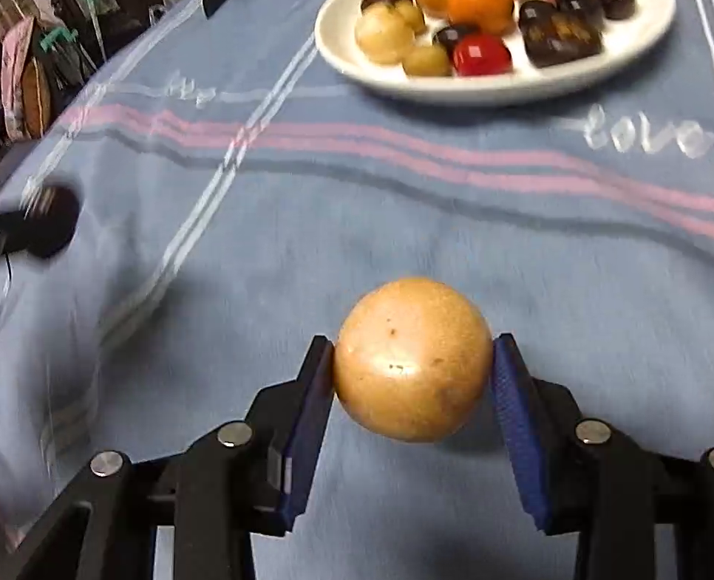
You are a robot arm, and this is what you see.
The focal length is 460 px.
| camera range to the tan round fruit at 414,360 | 11.1 cm. |
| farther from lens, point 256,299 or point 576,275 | Point 256,299. |
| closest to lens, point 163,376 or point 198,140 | Point 163,376. |
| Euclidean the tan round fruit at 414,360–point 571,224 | 11.2 cm. |
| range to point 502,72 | 21.6 cm. |
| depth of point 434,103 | 22.9 cm. |
